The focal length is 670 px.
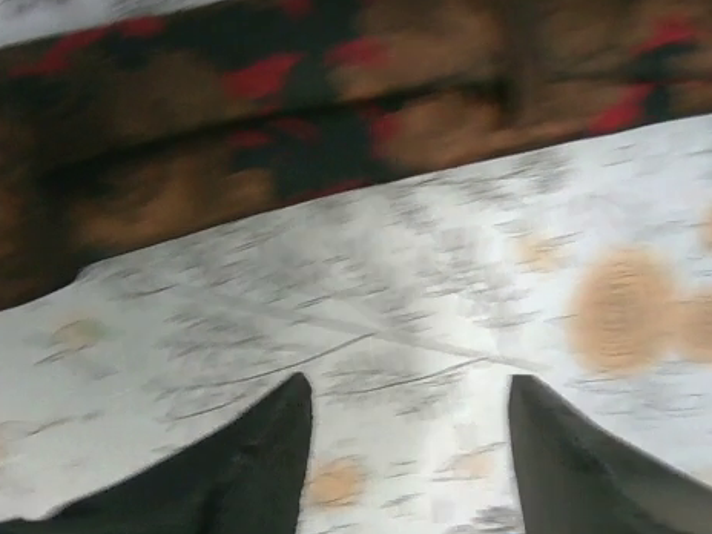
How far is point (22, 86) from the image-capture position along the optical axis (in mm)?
171

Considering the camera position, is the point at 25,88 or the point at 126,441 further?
the point at 126,441

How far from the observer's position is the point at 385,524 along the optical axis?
8.61 inches

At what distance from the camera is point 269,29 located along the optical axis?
0.185m

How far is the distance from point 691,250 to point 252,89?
0.170 meters

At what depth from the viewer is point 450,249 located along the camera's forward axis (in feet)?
0.714

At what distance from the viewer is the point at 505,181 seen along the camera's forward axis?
221 millimetres

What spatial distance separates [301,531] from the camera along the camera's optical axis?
0.212 metres

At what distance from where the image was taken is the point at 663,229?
0.238 meters

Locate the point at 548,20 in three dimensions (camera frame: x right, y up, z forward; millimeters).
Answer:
(59, 75, 203)

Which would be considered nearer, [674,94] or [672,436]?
[674,94]

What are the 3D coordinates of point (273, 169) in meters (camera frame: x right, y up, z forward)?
(-0.022, 0.027, 0.190)

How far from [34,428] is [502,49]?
0.174 m

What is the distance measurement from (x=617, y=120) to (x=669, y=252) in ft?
0.186

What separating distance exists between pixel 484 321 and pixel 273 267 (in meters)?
0.073

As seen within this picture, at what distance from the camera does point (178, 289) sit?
0.198 metres

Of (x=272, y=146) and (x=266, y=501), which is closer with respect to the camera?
(x=266, y=501)

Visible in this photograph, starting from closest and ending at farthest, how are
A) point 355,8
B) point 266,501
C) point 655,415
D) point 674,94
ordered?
point 266,501 → point 355,8 → point 674,94 → point 655,415

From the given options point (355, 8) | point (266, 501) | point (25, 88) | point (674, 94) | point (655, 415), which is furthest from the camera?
point (655, 415)

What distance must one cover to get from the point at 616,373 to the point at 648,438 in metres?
0.031

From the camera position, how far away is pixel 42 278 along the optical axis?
146 mm

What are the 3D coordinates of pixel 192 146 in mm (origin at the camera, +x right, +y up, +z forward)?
(-43, 32, 184)

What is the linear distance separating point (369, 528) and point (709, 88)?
0.190 meters
